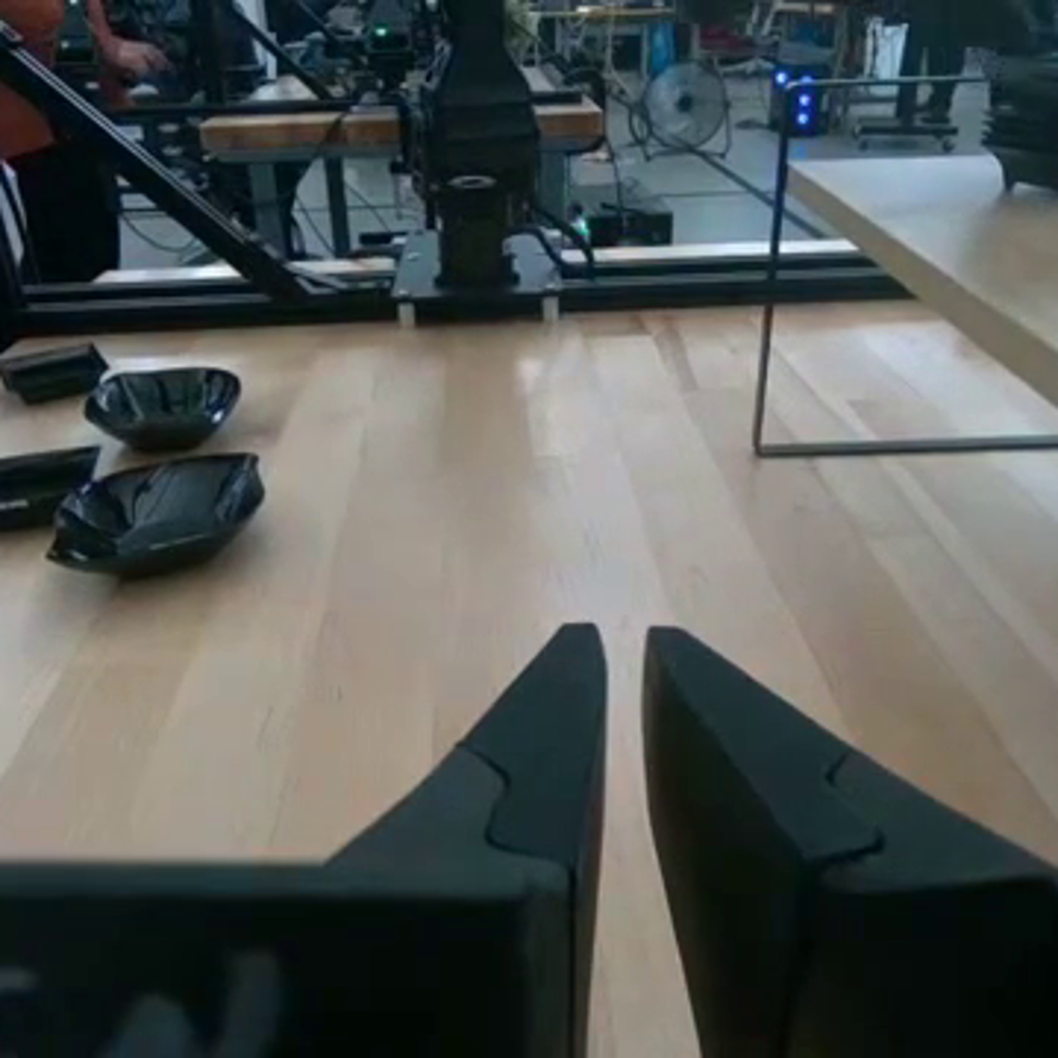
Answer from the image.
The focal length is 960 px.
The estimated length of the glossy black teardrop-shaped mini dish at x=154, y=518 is 9 cm.
